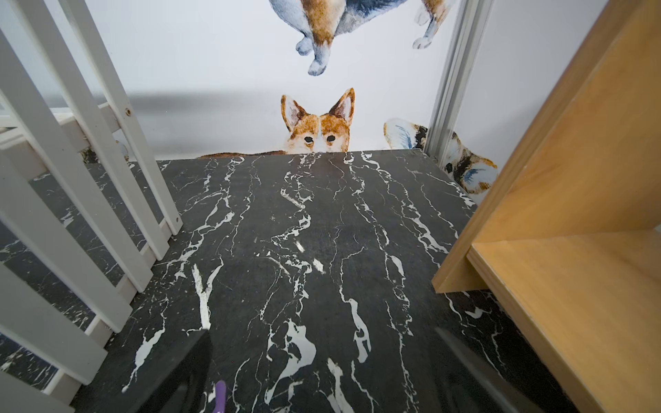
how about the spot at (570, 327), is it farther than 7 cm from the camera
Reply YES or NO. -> YES.
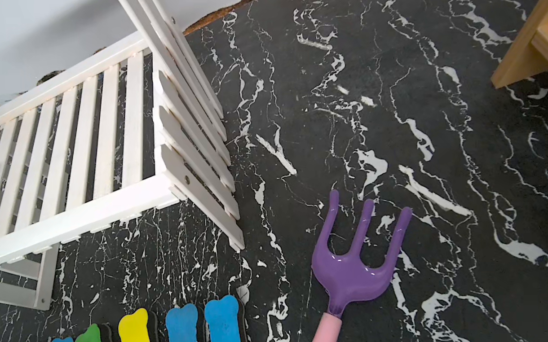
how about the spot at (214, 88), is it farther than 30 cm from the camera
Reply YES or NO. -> YES.
